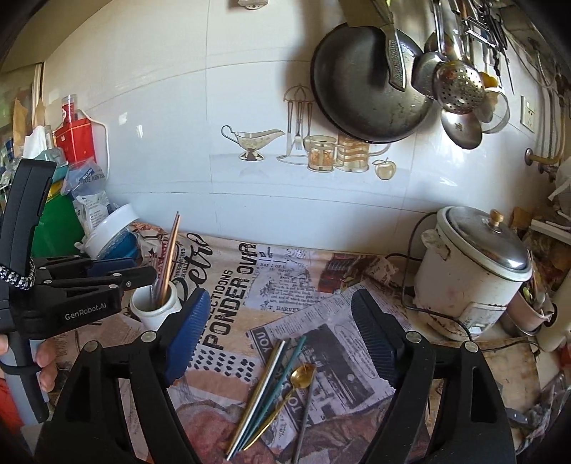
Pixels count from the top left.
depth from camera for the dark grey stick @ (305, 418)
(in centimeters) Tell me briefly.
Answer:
The camera is separated from the dark grey stick @ (305, 418) by 24.0 cm.
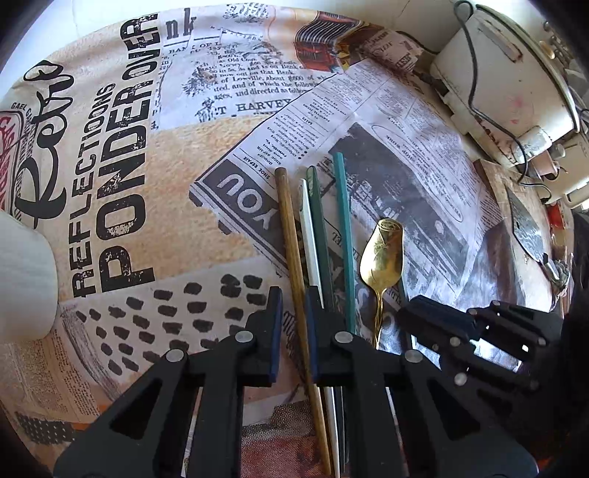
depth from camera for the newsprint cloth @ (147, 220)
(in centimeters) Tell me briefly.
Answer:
The camera is separated from the newsprint cloth @ (147, 220) by 12.0 cm.
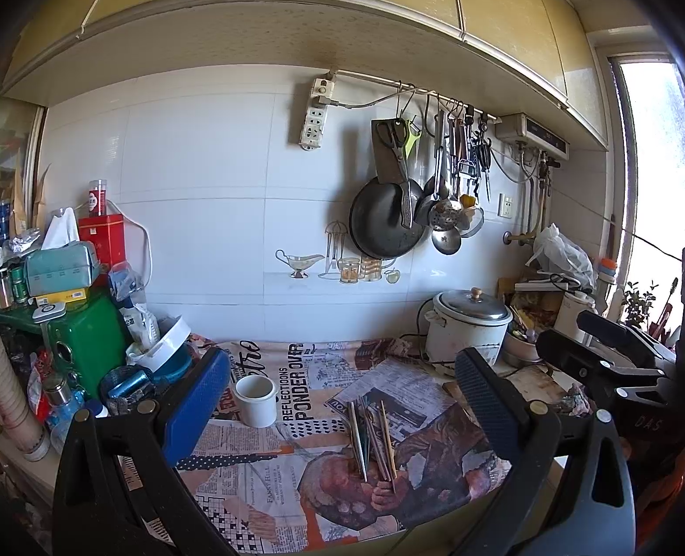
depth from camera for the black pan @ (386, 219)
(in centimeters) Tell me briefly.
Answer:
The camera is separated from the black pan @ (386, 219) by 67.5 cm.
